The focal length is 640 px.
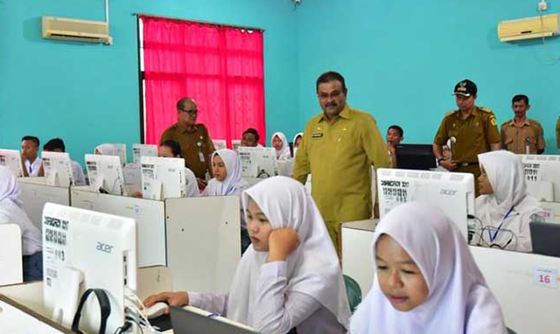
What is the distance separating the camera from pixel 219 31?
854cm

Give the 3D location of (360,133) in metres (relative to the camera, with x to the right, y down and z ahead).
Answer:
(0.44, -0.18, 3.49)

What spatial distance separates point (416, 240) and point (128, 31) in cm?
697

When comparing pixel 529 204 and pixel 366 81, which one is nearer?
pixel 529 204

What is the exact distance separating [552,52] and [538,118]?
2.37 feet

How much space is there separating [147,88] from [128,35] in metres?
0.69

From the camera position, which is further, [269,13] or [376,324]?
[269,13]

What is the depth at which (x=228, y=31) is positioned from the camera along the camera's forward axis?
8.66 m

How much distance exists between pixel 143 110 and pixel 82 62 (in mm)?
966

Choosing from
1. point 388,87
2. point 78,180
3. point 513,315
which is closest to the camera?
point 513,315

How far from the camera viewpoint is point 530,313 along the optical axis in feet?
7.47

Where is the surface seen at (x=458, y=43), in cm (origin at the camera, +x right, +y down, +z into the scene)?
(214, -149, 764)

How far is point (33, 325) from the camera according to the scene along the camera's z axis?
5.01ft

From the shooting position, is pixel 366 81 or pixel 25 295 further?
pixel 366 81

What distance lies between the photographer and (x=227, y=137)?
860 centimetres

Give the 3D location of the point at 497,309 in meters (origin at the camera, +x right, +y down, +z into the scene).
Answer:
(0.46, 0.30, 1.36)

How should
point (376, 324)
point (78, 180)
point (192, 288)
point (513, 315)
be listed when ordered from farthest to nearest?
point (78, 180)
point (192, 288)
point (513, 315)
point (376, 324)

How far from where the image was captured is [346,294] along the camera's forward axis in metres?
1.92

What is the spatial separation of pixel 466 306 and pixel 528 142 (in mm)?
5698

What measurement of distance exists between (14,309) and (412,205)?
1.03 m

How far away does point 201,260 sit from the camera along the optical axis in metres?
3.96

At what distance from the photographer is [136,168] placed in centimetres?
601

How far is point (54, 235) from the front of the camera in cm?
156
